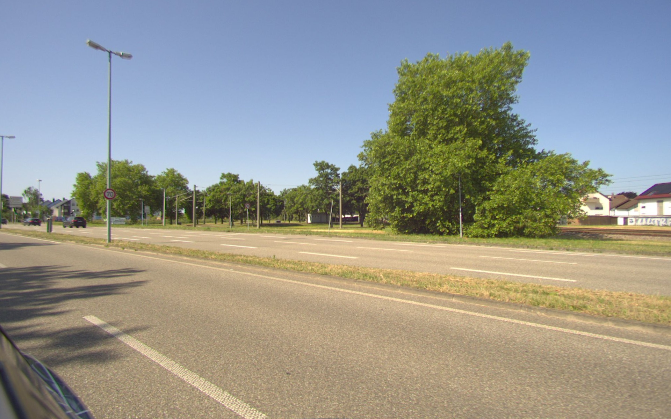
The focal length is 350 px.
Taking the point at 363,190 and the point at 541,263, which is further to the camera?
the point at 363,190

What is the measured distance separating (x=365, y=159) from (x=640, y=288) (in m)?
25.0

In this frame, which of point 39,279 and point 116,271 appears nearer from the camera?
point 39,279

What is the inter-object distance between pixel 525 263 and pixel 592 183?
2234cm

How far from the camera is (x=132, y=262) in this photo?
11243 mm

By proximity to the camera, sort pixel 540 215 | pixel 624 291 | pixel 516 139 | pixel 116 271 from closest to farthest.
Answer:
1. pixel 624 291
2. pixel 116 271
3. pixel 540 215
4. pixel 516 139

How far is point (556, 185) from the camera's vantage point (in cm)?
2698

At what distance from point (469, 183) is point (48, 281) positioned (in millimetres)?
24304

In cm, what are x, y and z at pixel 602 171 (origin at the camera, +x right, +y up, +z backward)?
(2189, 285, -2804)

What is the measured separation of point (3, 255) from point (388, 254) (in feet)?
51.7

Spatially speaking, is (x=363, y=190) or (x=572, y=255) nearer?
(x=572, y=255)

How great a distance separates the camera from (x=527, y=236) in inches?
1084

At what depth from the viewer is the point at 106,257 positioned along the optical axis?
1286 centimetres

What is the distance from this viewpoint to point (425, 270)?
10.3m

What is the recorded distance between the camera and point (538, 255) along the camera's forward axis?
14.5 meters

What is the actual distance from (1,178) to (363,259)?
1811 inches

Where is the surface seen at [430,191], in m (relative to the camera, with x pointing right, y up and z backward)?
(7.11, 1.20, -24.86)

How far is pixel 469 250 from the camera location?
1689 cm

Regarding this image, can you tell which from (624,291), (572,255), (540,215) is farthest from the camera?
(540,215)

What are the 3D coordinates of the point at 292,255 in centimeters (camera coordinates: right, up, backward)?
(-158, -190, -1460)

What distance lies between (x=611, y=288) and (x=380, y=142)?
23.1 metres

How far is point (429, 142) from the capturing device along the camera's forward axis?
95.5 ft

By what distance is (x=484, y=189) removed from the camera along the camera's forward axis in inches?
1055
